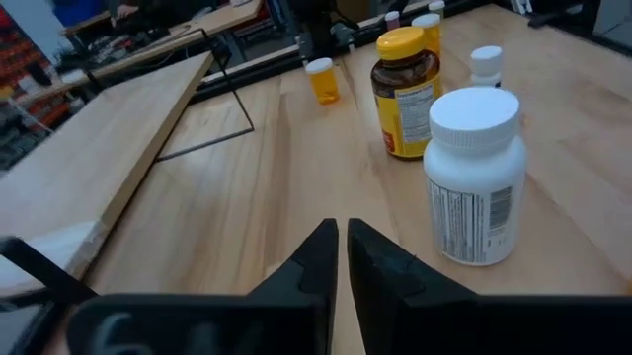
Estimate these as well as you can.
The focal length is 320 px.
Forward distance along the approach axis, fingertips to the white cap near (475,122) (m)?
About 0.097 m
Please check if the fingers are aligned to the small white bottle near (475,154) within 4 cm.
No
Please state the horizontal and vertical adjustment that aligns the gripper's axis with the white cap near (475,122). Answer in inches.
Right: 3.3 in; up: 0.9 in
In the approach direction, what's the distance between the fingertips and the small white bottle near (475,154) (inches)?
About 3.8 in
